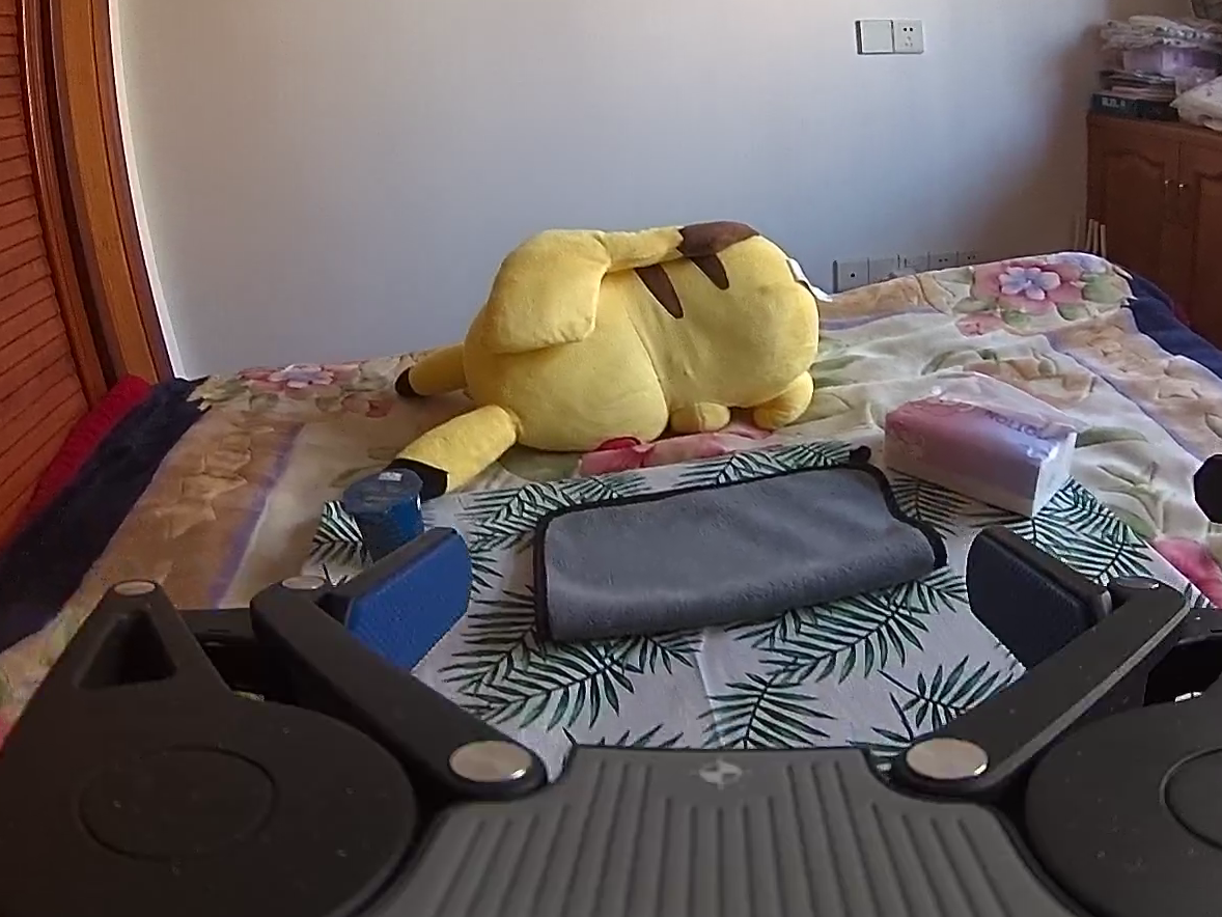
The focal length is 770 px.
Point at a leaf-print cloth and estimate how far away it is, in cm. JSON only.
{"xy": [614, 675], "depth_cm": 46.2}
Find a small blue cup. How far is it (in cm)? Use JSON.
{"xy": [386, 504], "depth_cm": 55.3}
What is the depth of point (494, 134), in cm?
165.5
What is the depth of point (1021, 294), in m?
1.10
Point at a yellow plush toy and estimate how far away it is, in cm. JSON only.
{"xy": [635, 354], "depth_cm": 78.8}
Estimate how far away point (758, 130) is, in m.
1.76
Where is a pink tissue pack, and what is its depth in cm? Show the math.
Location: (977, 452)
Endpoints: (967, 498), (985, 407)
Apparent span = √((985 − 967)² + (498 − 407)²) = 93 px
True span ≈ 7.9 cm
Depth = focal length × true span ÷ apparent span = 770 × 7.9 ÷ 93 = 65.4 cm
